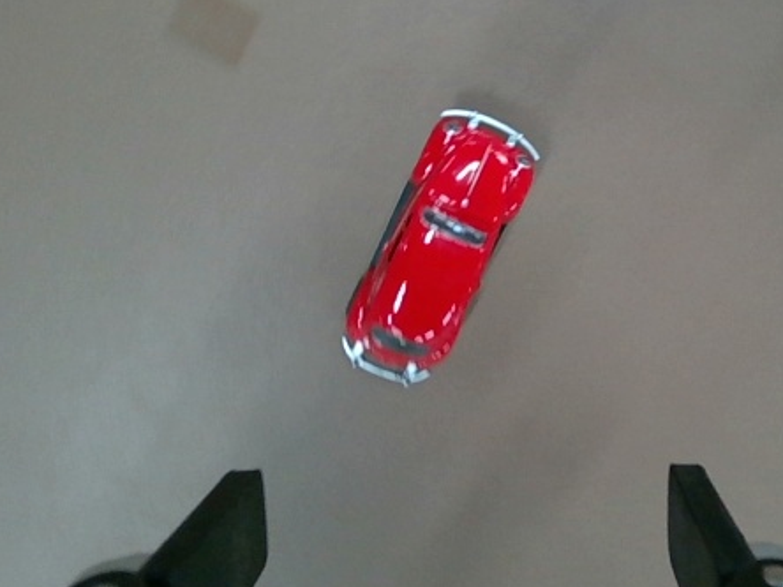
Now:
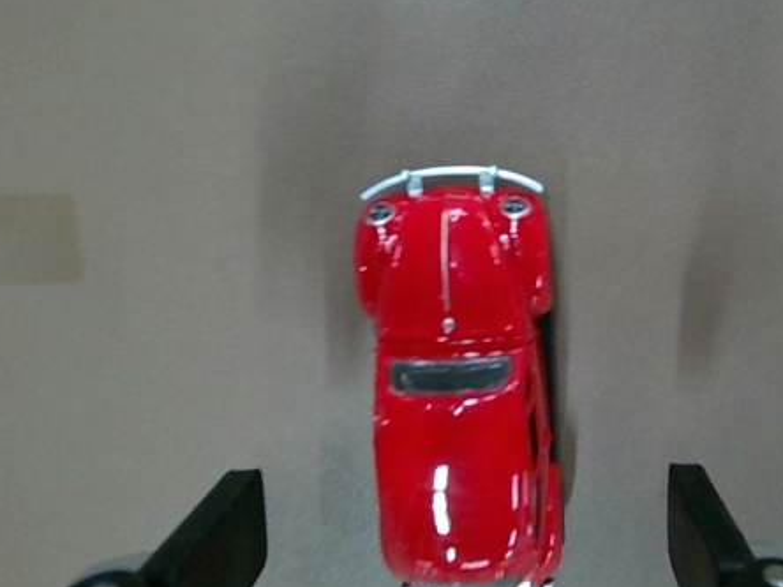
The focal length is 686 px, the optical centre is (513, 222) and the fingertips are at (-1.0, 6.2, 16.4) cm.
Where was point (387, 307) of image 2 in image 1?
[435, 180]
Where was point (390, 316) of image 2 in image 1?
[435, 185]
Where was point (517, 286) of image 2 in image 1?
[504, 203]
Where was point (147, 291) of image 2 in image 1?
[275, 95]
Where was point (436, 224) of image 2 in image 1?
[481, 152]
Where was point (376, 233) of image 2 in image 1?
[444, 137]
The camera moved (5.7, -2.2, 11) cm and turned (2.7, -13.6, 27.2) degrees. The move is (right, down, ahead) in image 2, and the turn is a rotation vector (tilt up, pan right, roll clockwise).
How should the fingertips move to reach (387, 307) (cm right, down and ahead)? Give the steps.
Match in image 1: (435, 180)
Lens distortion: small
Corrected for the turn = (435, 180) rotated by (-2.7, 13.6, -27.2) degrees = (590, 213)
Disparity in x = 590 - 387 = 203 px
Pixels from centre = 590 - 513 = 77 px
Depth = (focal length × move right - pixels from centre × move ahead) / disparity = (686 × 5.7 - 77 × 11) / 203 = (3910.2 - 847) / 203 = 3063.2 / 203 = 15.1 cm
Right of the camera = (x - centre x) × depth / focal length = (387 - 513) × 15.1 / 686 = -2.8 cm
Down from the camera = (y - centre y) × depth / focal length = (307 - 222) × 15.1 / 686 = 1.9 cm
From the fingertips = (right, down, depth) - fingertips = (-2.8, 1.9, 15.1) - (-1.0, 6.2, 16.4) = (-1.8, -4.3, -1.3) cm
Is that point where the fingertips would close? no
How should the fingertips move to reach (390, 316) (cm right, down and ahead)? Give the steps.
Match in image 1: (435, 185)
Lens distortion: small
Corrected for the turn = (435, 185) rotated by (-2.7, 13.6, -27.2) degrees = (592, 218)
Disparity in x = 592 - 390 = 202 px
Pixels from centre = 592 - 513 = 79 px
Depth = (focal length × move right - pixels from centre × move ahead) / disparity = (686 × 5.7 - 79 × 11) / 202 = (3910.2 - 869) / 202 = 3041.2 / 202 = 15.1 cm
Right of the camera = (x - centre x) × depth / focal length = (390 - 513) × 15.1 / 686 = -2.7 cm
Down from the camera = (y - centre y) × depth / focal length = (316 - 222) × 15.1 / 686 = 2.1 cm
From the fingertips = (right, down, depth) - fingertips = (-2.7, 2.1, 15.1) - (-1.0, 6.2, 16.4) = (-1.7, -4.1, -1.3) cm
Is that point where the fingertips would close? no
